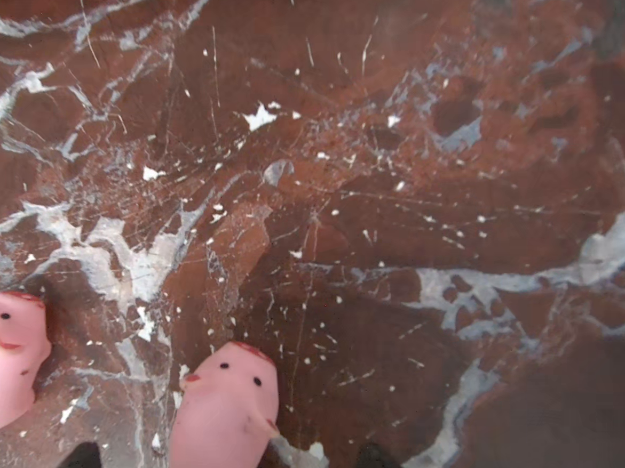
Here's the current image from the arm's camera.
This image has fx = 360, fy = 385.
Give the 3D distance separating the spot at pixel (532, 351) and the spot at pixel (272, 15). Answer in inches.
6.1 inches
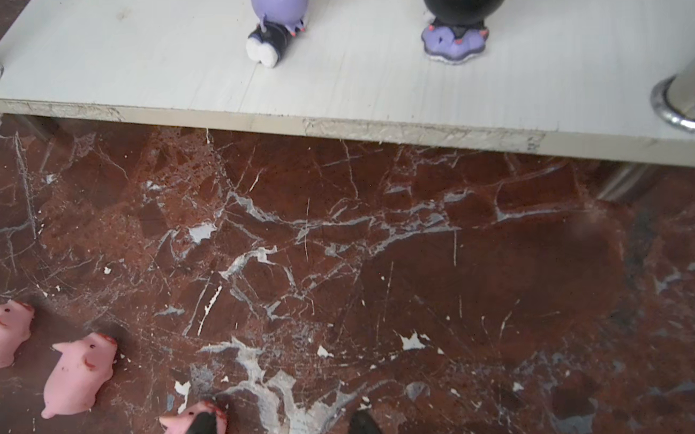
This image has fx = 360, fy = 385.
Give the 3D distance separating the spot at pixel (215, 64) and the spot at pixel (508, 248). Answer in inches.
8.3 inches
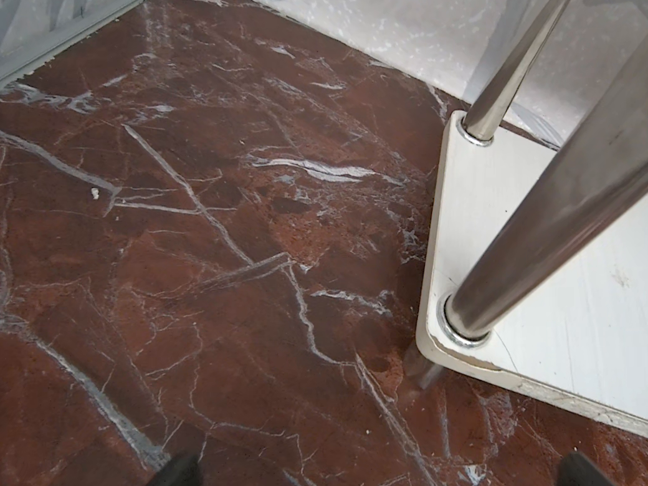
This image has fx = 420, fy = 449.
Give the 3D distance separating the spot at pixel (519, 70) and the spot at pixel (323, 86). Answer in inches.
7.8 inches
